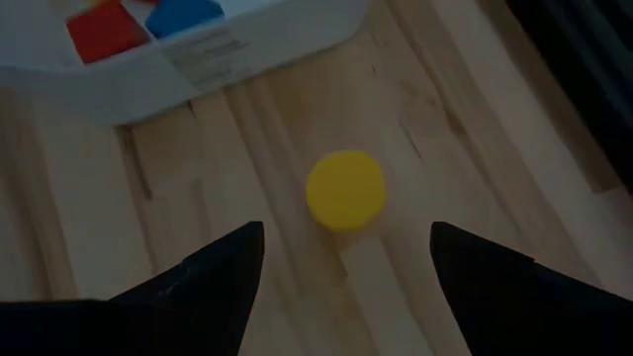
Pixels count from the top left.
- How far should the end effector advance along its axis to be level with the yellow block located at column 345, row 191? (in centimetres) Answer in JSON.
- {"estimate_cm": 1}
